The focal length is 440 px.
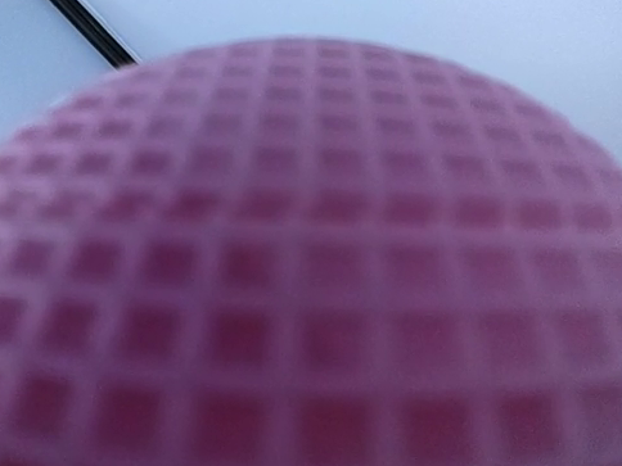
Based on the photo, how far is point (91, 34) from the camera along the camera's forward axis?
704 millimetres

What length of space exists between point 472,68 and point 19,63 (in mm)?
735

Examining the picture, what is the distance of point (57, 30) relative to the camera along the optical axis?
0.672m

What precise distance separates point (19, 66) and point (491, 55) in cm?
75.2

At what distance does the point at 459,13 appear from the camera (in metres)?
0.424

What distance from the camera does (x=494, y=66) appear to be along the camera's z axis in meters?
0.456

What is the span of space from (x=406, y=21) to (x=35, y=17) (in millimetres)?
666

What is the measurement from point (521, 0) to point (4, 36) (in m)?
0.808

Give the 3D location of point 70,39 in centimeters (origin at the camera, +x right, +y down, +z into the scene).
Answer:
(-45.3, -36.9, 69.1)

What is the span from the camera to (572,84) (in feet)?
1.365

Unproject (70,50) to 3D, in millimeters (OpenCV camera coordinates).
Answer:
(-449, -344, 692)

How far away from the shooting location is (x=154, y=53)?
0.720m

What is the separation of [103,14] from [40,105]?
207mm

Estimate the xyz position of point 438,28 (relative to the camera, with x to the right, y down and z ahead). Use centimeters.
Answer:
(14.9, -23.3, 45.4)

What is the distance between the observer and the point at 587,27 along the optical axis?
35.6 cm

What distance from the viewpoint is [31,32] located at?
63.7cm

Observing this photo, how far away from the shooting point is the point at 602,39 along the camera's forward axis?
1.169 feet
